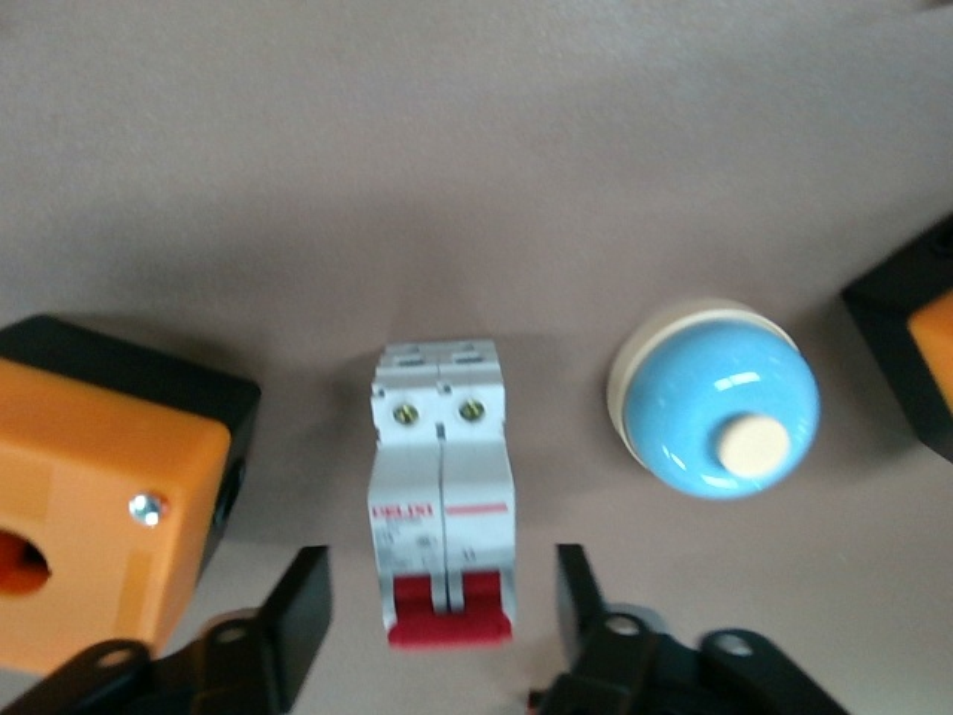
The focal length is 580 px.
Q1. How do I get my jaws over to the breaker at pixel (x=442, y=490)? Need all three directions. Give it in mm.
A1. 2 to the right; 30 up; 18 back

